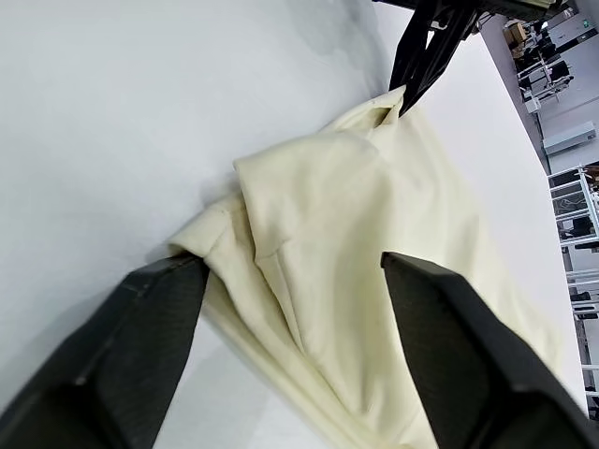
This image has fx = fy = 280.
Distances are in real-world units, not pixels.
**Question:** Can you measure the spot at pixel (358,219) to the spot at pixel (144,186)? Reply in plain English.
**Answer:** The spot at pixel (358,219) and the spot at pixel (144,186) are 0.089 m apart.

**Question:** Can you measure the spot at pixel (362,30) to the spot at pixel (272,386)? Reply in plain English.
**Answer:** The spot at pixel (362,30) and the spot at pixel (272,386) are 0.254 m apart.

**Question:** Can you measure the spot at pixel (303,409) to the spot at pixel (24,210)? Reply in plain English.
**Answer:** The spot at pixel (303,409) and the spot at pixel (24,210) are 0.108 m apart.

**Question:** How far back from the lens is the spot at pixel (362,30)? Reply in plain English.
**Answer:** The distance between the lens and the spot at pixel (362,30) is 0.221 m.

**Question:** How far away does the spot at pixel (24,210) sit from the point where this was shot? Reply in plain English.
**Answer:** The depth of the spot at pixel (24,210) is 0.072 m.

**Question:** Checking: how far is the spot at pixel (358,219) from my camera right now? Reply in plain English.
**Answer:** From the viewpoint of this photo, the spot at pixel (358,219) is 0.133 m away.

